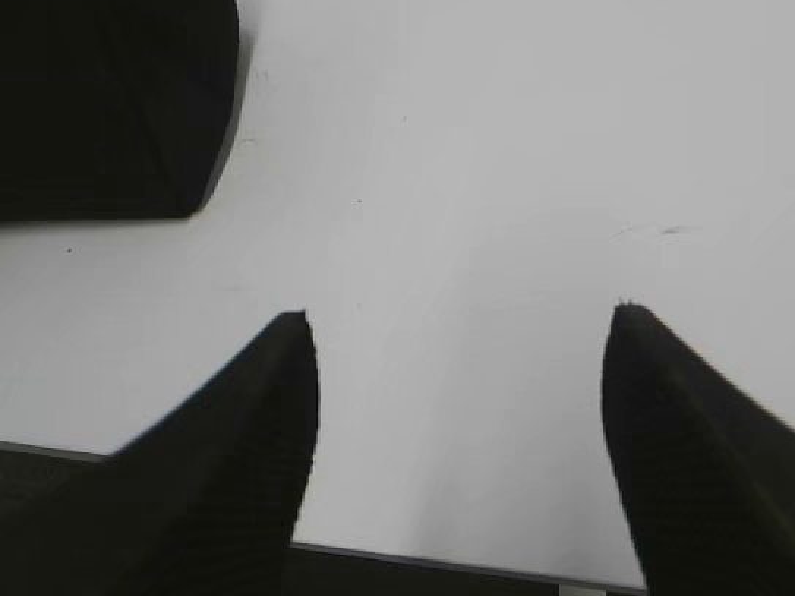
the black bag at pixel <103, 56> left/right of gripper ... left
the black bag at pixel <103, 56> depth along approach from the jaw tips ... 23 cm
